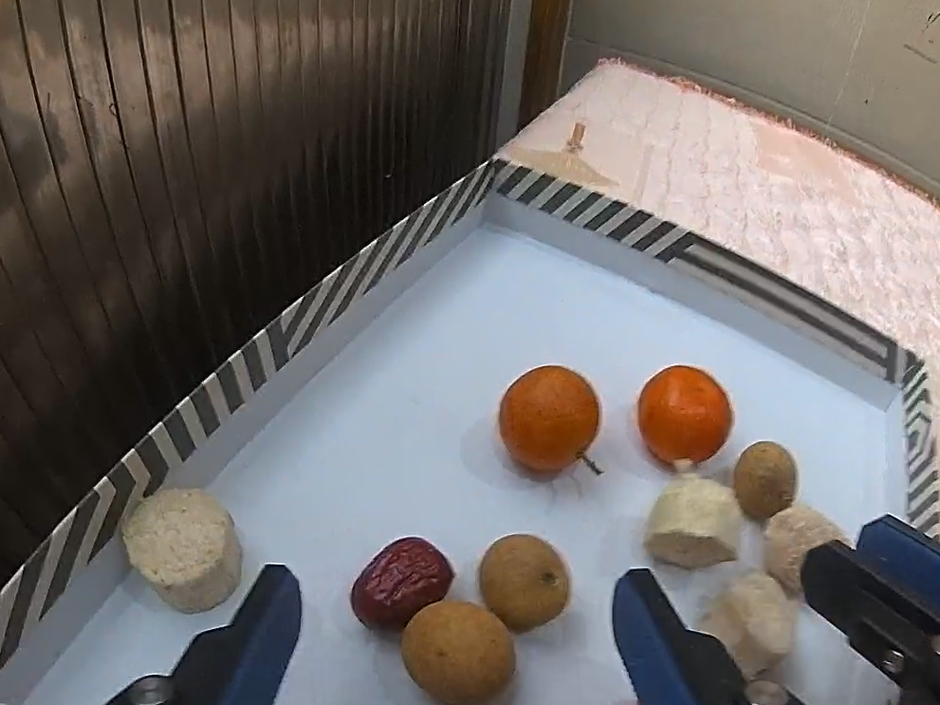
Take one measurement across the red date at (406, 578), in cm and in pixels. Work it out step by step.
Actual size: about 2.8 cm
Edge pixels: (355, 616), (441, 553)
Size in pixels = sqrt((441 - 355)^2 + (616 - 553)^2) = 107 px
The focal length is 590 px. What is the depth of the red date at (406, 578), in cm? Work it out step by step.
Distance = focal length * actual size / size in pixels = 590 * 2.8 / 107 = 15.4 cm
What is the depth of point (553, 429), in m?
0.17
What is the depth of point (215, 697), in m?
0.07
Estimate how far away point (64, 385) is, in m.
0.26
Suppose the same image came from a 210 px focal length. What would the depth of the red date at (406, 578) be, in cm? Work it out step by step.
Distance = focal length * actual size / size in pixels = 210 * 2.8 / 107 = 5.5 cm
